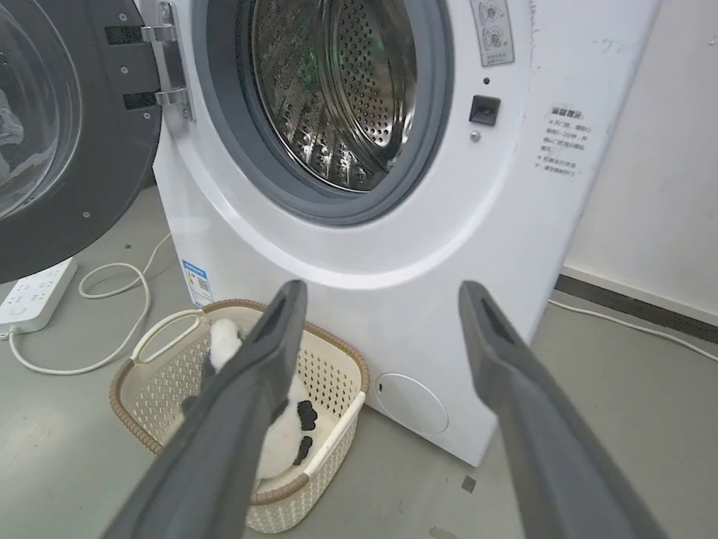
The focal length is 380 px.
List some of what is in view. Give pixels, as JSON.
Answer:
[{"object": "drum", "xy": [335, 88]}]

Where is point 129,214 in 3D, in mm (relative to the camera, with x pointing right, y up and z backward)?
(-696, 166, -1168)

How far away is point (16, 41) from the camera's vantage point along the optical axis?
1.276 feet

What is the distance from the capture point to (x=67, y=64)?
41.1cm

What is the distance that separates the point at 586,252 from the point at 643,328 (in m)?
0.198

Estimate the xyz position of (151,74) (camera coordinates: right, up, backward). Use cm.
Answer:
(-25.9, 24.4, -47.7)

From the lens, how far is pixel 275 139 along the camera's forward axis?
54.9 cm

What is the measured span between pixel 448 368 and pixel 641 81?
1.977 ft

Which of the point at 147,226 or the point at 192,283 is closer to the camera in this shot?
the point at 192,283

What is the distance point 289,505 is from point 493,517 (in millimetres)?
277

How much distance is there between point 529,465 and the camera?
6.5 cm

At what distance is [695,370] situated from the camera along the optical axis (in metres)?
0.688

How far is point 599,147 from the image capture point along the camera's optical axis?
0.852 ft

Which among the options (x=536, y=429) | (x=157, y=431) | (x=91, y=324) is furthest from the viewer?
(x=91, y=324)

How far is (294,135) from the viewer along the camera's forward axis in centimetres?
57.4

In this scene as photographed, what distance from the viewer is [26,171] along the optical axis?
45.7cm

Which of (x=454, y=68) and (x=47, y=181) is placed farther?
(x=47, y=181)

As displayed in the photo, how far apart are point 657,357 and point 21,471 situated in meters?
1.085
